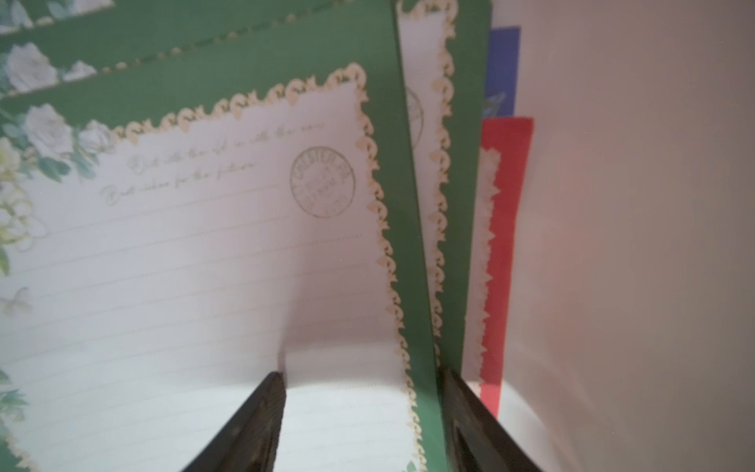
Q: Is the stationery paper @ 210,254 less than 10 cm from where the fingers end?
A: yes
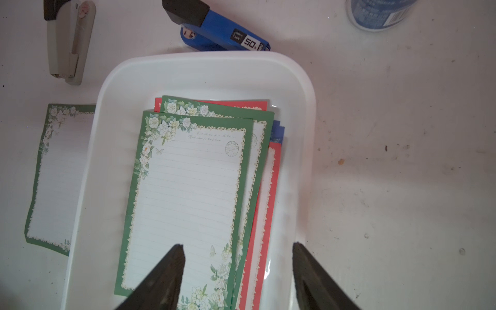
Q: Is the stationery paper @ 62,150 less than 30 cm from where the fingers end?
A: no
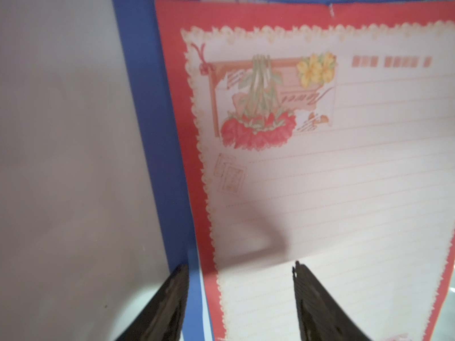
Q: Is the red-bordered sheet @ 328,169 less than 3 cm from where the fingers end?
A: no
